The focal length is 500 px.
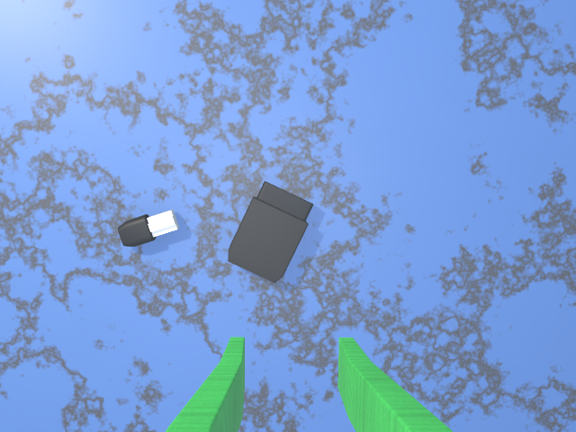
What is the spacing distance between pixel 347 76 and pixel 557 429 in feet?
0.830

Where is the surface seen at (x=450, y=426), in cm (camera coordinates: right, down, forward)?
(10.1, 13.0, 31.7)

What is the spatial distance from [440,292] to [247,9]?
7.92 inches

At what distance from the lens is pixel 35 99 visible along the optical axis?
0.917 feet

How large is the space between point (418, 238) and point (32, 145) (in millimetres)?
233

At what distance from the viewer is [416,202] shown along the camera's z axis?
0.301 metres

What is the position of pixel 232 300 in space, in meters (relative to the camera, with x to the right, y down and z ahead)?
(-0.033, 0.051, 0.300)

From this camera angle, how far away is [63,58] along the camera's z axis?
0.278m

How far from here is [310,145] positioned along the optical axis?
0.293 meters

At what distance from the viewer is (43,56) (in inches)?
10.92

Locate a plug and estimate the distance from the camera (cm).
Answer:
(270,232), 28.4 cm

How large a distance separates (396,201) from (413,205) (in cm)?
1.1

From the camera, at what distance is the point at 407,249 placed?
304mm

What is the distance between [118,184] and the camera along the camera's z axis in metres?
0.288

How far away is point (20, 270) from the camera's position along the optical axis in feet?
0.948
